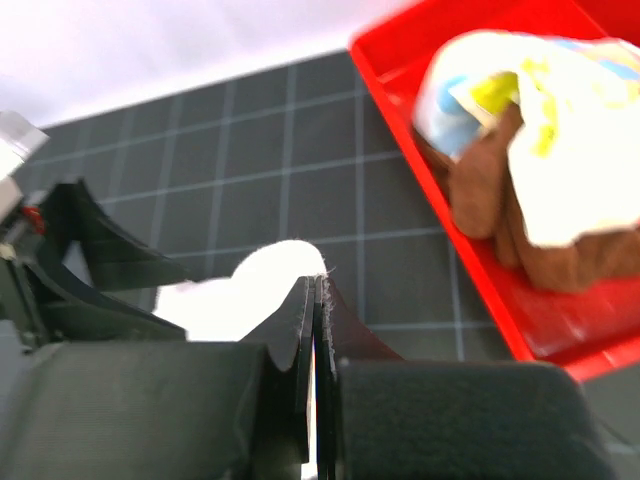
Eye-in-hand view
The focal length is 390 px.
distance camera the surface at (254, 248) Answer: Approx. 521 mm
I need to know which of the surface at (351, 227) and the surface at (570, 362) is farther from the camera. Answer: The surface at (351, 227)
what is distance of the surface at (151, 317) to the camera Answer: Approx. 265 mm
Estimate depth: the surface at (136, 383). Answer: Approx. 32 mm
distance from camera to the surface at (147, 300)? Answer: Approx. 548 mm
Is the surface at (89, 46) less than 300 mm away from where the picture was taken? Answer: No
